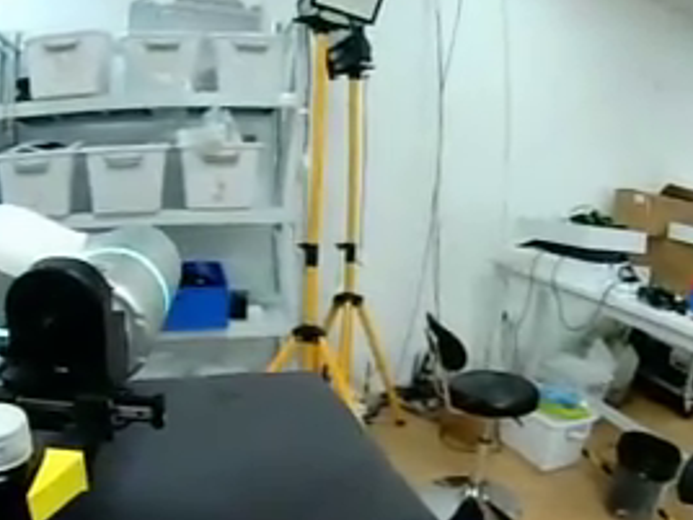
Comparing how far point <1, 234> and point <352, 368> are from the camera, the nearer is point <1, 234>.
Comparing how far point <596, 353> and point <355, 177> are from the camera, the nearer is point <355, 177>.
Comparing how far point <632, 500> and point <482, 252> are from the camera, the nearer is point <632, 500>.
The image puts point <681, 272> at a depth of 2.63 meters.
